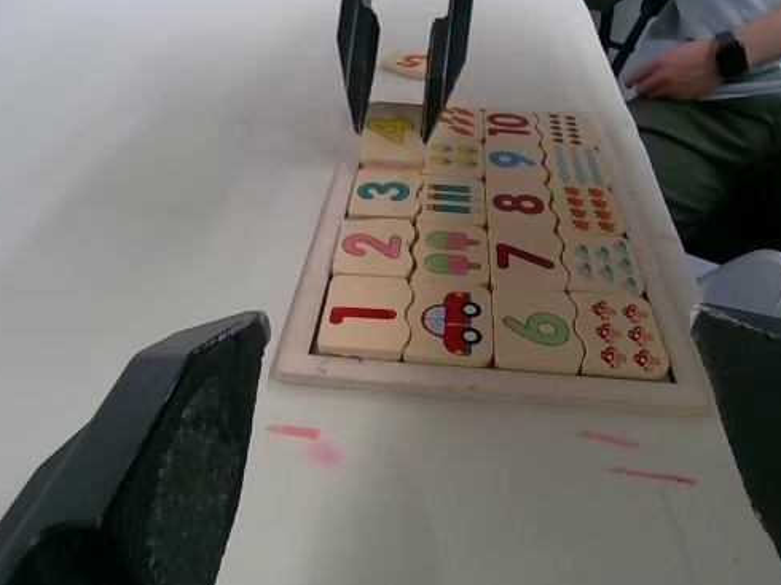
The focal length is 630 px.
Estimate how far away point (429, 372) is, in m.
0.192
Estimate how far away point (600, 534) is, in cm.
15.8
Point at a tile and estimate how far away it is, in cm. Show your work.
Location: (364, 324)
Edges: (322, 313), (405, 320)
Apparent size = sqrt((405 - 322)^2 + (320 - 313)^2) = 83 px
True size: about 2.7 cm
Depth = focal length * true size / apparent size = 630 * 2.7 / 83 = 20.5 cm
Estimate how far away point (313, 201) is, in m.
0.262
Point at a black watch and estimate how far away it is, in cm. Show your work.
Location: (732, 61)
Edges: (724, 33), (736, 78)
Apparent size = sqrt((736 - 724)^2 + (78 - 33)^2) = 47 px
True size: about 6.7 cm
Depth = focal length * true size / apparent size = 630 * 6.7 / 47 = 89.8 cm
